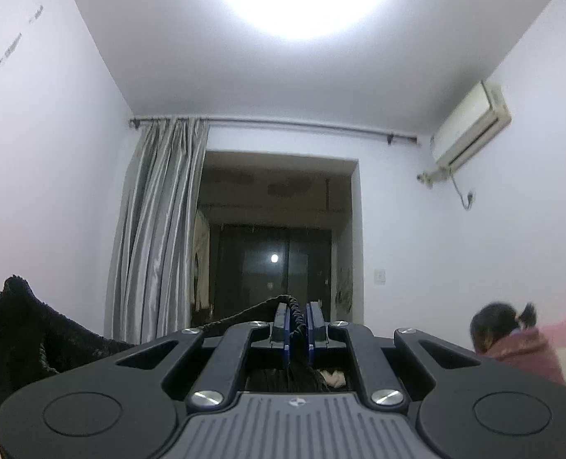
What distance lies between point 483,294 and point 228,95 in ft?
7.05

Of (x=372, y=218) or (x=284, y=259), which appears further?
(x=284, y=259)

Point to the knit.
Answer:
[32, 336]

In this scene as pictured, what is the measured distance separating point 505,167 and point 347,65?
112.5 centimetres

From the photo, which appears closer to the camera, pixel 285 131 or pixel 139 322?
pixel 139 322

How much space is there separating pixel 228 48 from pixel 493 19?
1544 millimetres

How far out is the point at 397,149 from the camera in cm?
226.6

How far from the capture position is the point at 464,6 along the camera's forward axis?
1.06 meters

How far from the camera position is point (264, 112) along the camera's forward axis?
7.188ft

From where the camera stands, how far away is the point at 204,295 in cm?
310.0

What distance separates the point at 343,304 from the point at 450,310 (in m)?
1.43

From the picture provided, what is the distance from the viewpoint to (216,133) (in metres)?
2.25

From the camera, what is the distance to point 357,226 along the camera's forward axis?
223.1 cm

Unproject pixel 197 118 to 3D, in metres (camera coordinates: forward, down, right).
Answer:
(2.164, -0.839, -0.649)

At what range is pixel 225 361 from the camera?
0.07 m

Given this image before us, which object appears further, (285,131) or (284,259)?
(284,259)

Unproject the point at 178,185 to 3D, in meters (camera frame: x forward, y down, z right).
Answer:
(1.964, -0.291, -0.697)

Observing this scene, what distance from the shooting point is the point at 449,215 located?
209.8cm
